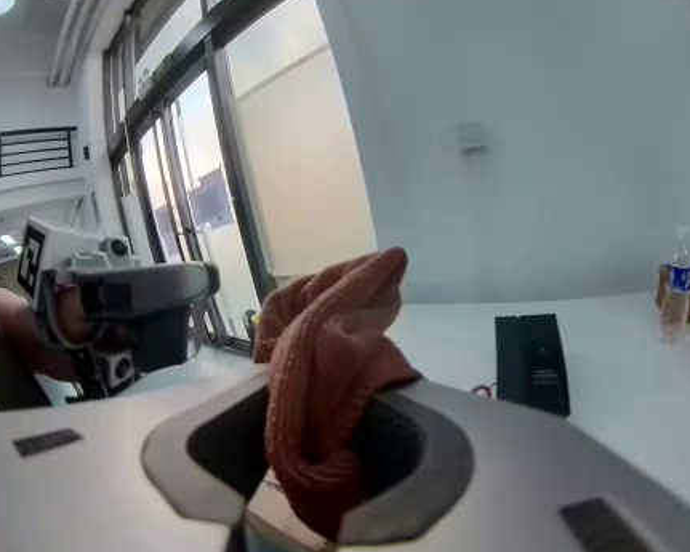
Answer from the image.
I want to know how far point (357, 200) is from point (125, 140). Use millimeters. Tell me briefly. Taking depth into account, point (357, 200) and point (125, 140) are 2712 millimeters apart.
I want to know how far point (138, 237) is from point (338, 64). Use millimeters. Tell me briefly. Taking depth into account, point (138, 237) and point (338, 64) are 2852 millimeters apart.
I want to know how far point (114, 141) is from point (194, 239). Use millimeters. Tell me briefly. Taking depth into account, point (114, 141) and point (194, 239) are 1976 millimeters apart.
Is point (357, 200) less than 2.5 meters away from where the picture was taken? Yes
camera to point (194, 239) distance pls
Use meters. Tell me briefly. Point (194, 239) is at a depth of 1.683 meters.
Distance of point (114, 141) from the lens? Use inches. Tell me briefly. Measured from the camera, point (114, 141) is 70.5 inches away.
